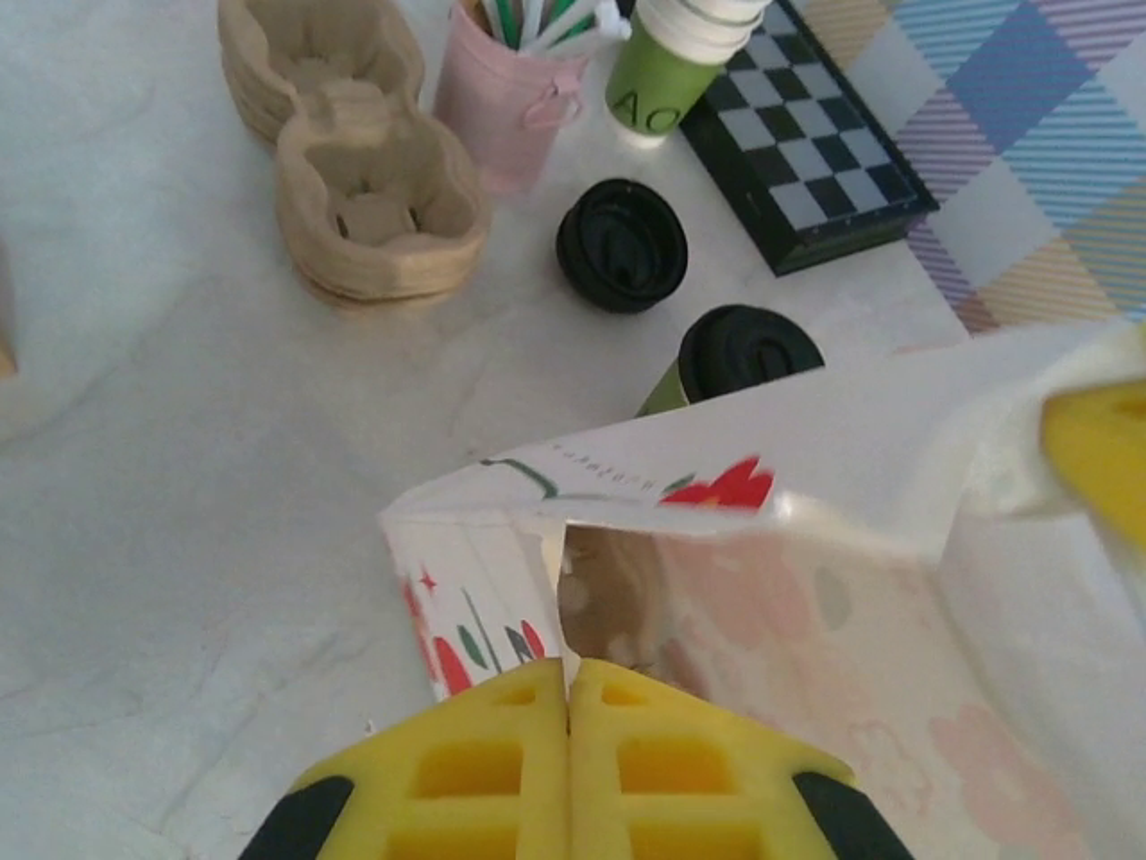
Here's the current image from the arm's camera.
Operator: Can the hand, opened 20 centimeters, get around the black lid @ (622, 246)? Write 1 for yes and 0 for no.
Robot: 1
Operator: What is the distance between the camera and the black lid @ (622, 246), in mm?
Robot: 494 millimeters
